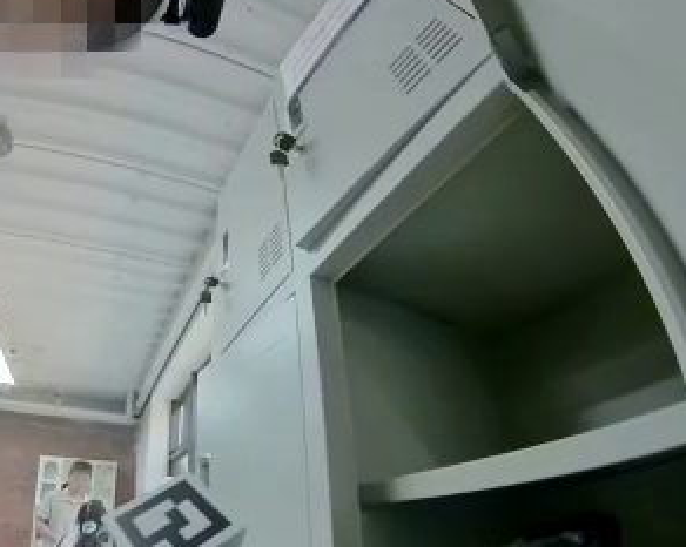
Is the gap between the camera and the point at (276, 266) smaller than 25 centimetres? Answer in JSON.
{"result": false}
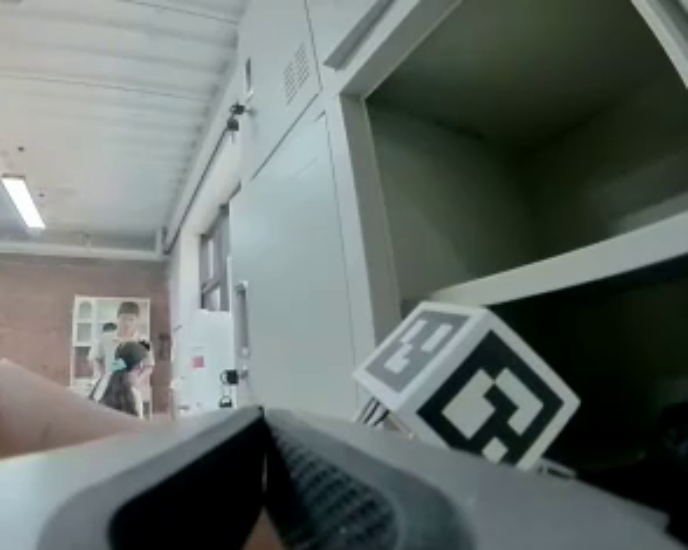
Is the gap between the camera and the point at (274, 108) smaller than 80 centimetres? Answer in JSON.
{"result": true}
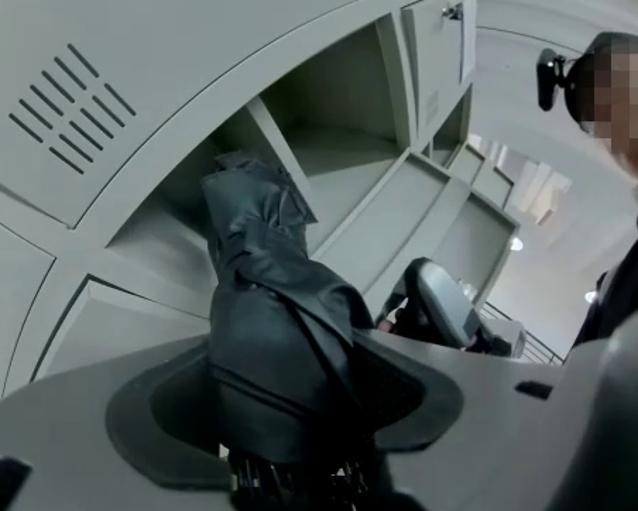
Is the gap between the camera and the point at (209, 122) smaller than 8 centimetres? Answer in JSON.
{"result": false}
